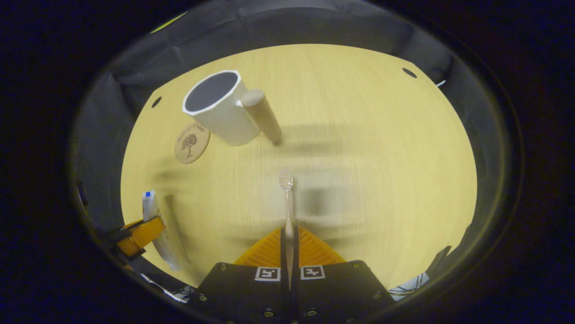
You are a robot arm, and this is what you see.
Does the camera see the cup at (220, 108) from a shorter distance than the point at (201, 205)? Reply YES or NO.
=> YES.
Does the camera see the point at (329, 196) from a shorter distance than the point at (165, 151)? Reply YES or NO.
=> YES.
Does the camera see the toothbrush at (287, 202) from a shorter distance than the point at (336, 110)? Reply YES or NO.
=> YES.
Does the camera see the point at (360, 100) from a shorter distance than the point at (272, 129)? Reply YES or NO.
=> NO.
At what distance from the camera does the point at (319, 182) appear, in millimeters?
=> 186 mm, roughly.
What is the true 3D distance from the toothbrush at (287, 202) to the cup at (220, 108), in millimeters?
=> That's roughly 148 mm.
